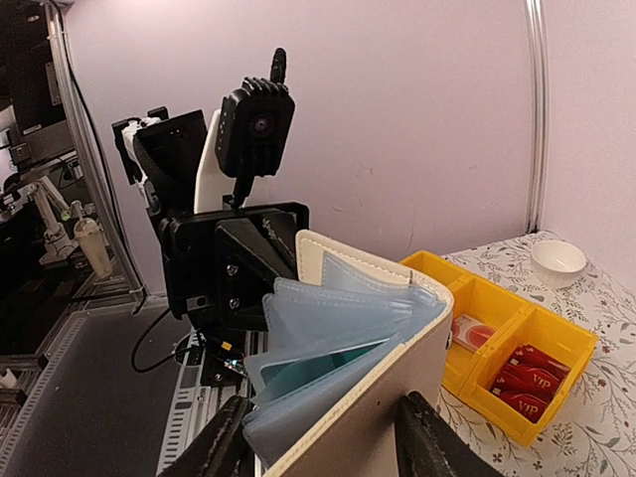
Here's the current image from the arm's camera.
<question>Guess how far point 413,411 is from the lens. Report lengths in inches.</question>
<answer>3.1 in or so.</answer>
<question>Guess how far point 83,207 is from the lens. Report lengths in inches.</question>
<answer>39.8 in or so.</answer>
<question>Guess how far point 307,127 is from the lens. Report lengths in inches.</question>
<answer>25.5 in or so.</answer>
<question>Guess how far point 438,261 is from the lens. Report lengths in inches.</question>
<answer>22.8 in or so.</answer>
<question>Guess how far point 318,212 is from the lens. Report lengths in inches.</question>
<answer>28.7 in or so.</answer>
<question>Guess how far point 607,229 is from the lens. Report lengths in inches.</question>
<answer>20.9 in or so.</answer>
